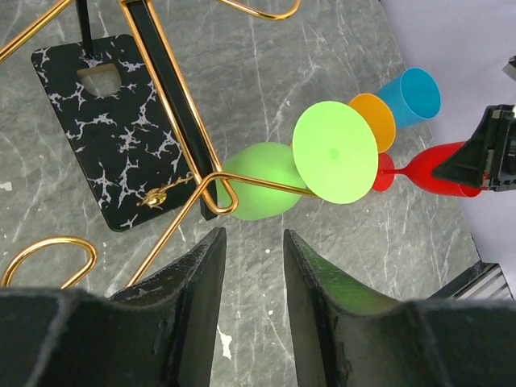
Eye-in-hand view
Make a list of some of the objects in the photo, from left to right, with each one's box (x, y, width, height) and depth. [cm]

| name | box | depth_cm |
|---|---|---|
| gold wire rack | [0, 0, 317, 289] | 42.9 |
| green plate | [293, 102, 85, 102] | 22.7 |
| orange cup | [348, 94, 48, 59] | 44.7 |
| blue cup | [377, 68, 64, 62] | 51.5 |

